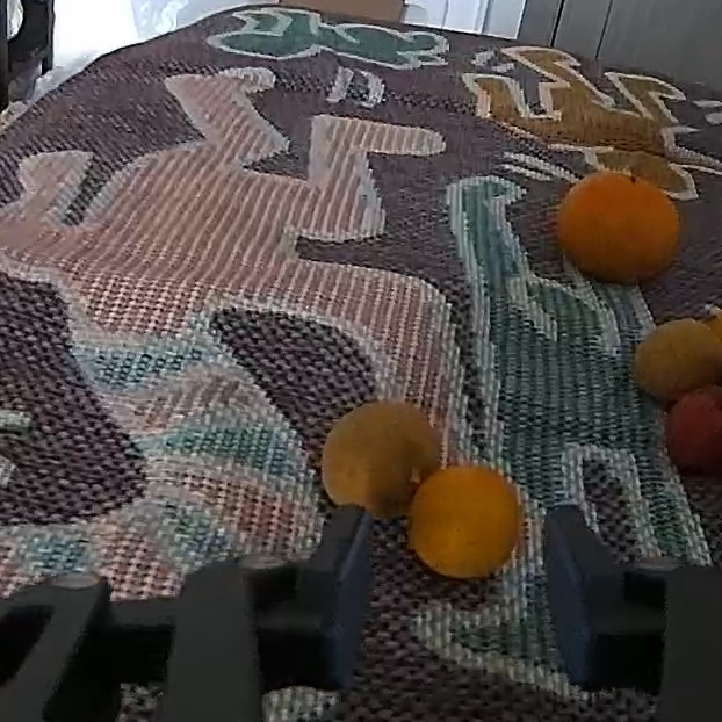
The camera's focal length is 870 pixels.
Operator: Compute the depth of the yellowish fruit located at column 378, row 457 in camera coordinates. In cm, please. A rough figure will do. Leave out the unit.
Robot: 19
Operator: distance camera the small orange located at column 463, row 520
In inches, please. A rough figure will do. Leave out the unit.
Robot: 7
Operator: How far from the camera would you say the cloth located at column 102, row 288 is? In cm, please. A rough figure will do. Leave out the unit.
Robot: 23
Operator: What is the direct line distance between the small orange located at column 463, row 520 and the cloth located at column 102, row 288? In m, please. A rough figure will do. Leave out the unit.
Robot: 0.13
